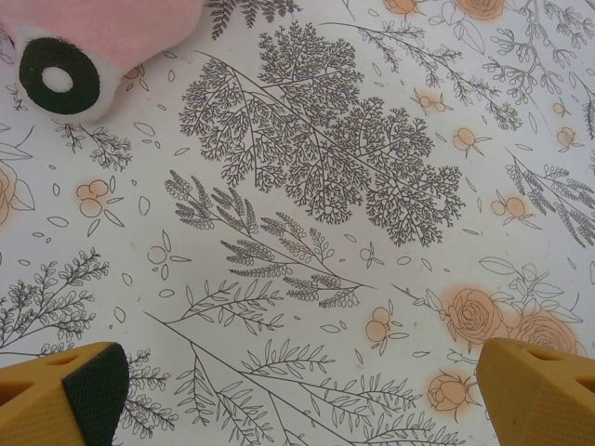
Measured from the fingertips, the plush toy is 14.3cm away.
